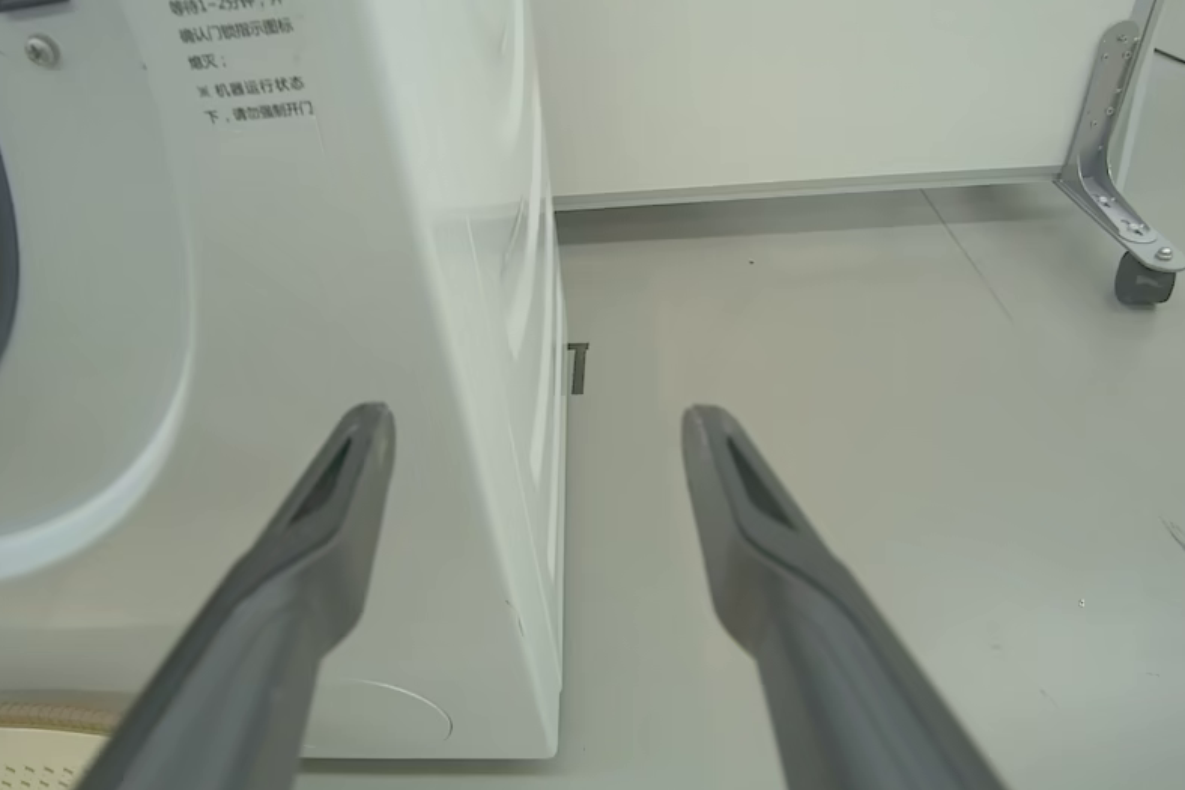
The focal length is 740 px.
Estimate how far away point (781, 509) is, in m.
0.10
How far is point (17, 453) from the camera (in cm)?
30.9
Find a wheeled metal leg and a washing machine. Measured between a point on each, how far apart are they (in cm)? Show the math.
Wheeled metal leg: pixel (1152, 259), depth ≈ 69.6 cm
Washing machine: pixel (157, 26), depth ≈ 17.9 cm
Gap in the image plane ≈ 71.1 cm
Depth gap = 69.6 − 17.9 = 51.7 cm
Distance = √(gap in the image plane² + depth gap²) = √(71.1² + 51.7²) = 87.9 cm
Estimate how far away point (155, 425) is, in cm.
28.9
